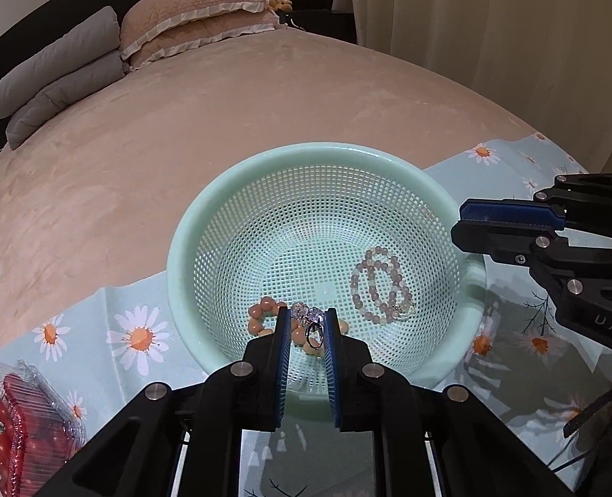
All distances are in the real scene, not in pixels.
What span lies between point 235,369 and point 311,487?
0.147 m

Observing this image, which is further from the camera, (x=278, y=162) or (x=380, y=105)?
(x=380, y=105)

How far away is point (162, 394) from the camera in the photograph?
64 millimetres

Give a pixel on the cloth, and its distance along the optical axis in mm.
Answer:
[133, 314], 209 mm

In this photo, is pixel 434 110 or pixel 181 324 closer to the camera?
pixel 181 324

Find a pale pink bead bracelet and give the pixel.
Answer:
[376, 283]

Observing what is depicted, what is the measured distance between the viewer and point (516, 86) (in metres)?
0.714

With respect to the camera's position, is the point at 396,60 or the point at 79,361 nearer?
the point at 79,361

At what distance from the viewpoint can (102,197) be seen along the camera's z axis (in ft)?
1.018

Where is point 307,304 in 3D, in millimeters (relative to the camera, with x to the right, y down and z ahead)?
(1, 46, 225)

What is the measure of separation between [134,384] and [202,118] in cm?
41.4

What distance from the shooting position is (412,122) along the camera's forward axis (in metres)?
0.391

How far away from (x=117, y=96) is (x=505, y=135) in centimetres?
99.1

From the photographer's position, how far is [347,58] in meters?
0.605

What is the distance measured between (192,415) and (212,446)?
0.018 meters

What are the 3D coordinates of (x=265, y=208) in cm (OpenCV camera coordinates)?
(-3.6, -3.5, 24.6)

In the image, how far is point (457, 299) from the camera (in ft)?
0.516

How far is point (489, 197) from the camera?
0.938 ft

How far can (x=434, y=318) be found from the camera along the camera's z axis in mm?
183

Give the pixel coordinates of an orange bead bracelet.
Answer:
(260, 312)

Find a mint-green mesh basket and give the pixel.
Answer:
(233,187)
